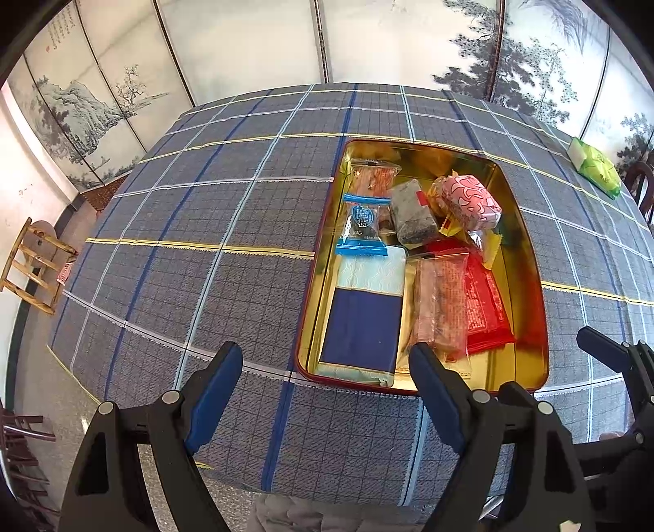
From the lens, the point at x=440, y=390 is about 7.8 centimeters away.
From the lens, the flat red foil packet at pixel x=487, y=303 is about 17.7 centimeters away.
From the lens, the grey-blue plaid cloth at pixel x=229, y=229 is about 26.3 centimeters away.
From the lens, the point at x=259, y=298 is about 21.8 centimeters away.
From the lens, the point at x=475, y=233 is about 18.3 centimeters away.
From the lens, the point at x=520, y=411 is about 6.2 centimeters away.
